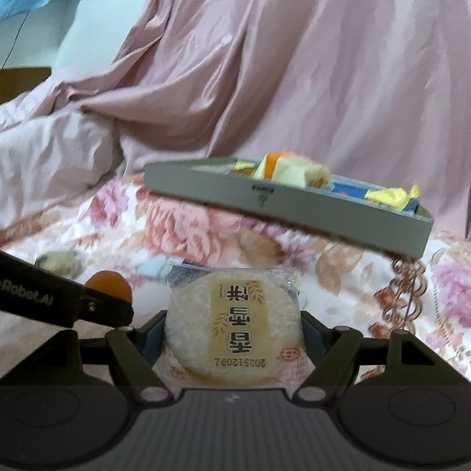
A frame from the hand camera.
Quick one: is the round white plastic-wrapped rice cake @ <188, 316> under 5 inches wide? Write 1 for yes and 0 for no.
1
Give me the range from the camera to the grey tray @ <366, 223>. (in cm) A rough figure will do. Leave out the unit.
21
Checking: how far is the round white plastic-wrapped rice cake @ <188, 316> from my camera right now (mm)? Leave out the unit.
123
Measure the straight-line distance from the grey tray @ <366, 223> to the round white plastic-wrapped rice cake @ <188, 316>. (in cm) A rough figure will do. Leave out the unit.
17
